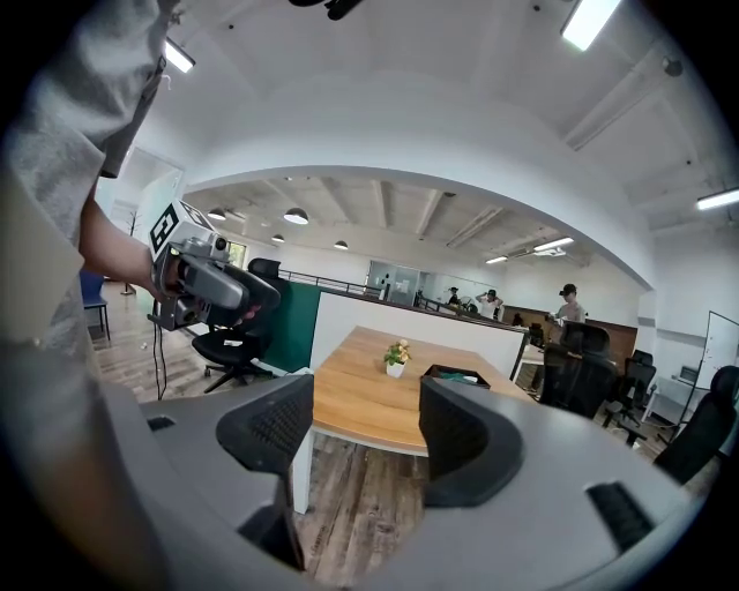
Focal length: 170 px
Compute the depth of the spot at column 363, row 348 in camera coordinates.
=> About 94.5 centimeters
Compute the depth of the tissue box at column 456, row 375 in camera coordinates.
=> About 59.3 centimeters
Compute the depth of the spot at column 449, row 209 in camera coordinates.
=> About 420.2 centimeters
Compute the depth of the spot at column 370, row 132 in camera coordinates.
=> About 135.5 centimeters
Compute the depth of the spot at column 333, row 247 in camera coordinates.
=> About 635.4 centimeters
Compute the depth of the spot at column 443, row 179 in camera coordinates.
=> About 131.7 centimeters
